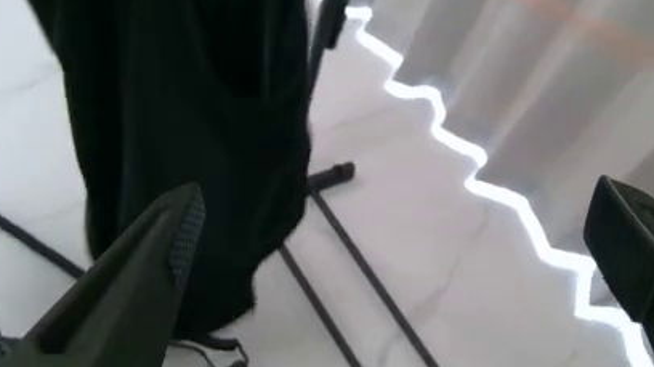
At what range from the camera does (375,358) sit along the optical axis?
1035 millimetres

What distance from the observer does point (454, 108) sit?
1.468 meters

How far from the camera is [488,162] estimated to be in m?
1.372

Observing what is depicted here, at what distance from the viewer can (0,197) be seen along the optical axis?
106.9cm

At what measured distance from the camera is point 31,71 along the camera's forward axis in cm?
126.2

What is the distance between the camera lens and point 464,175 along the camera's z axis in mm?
1348

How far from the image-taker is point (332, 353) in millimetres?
1024

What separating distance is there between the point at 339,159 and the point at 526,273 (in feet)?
1.760

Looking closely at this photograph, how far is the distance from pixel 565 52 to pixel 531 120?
188 mm

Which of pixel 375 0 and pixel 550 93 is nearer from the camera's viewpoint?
pixel 550 93

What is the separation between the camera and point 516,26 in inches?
48.39

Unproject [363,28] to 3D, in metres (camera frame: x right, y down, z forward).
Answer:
(0.115, -0.477, 1.606)

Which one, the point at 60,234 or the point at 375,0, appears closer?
the point at 60,234

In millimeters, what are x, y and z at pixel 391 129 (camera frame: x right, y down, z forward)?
(179, -148, 1402)

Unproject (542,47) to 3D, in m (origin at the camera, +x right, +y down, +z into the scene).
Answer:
(0.505, -0.319, 1.192)

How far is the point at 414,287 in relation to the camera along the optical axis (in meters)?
1.144

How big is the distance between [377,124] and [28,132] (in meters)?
0.825

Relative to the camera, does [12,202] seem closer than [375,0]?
Yes

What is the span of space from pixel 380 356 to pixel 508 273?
0.390 m

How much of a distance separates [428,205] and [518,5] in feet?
1.701

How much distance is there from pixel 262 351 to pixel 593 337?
0.754 metres
